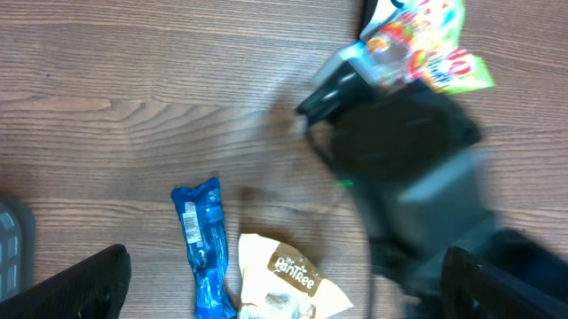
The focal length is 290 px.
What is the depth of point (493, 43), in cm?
40.7
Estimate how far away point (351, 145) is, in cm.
13.9
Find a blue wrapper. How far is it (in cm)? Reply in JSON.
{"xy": [196, 200], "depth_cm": 34.6}
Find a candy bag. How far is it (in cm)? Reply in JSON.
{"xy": [414, 41], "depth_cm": 34.2}
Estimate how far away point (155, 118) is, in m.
0.357
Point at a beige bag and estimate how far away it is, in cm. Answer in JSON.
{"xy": [288, 292], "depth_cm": 34.8}
